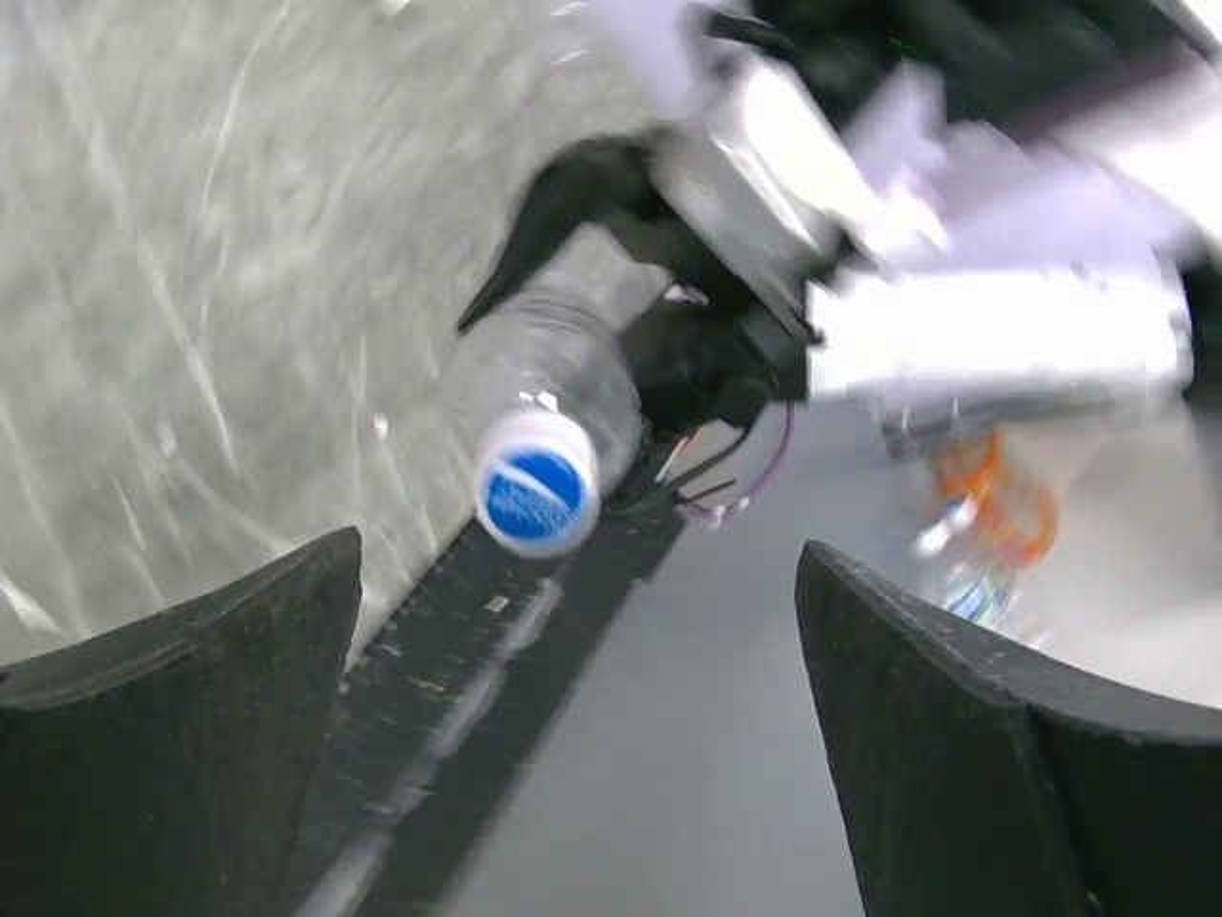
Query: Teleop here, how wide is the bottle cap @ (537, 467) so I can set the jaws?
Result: That'd be about 3.0 centimeters.
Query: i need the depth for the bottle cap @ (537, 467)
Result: 17.9 centimeters from the camera.
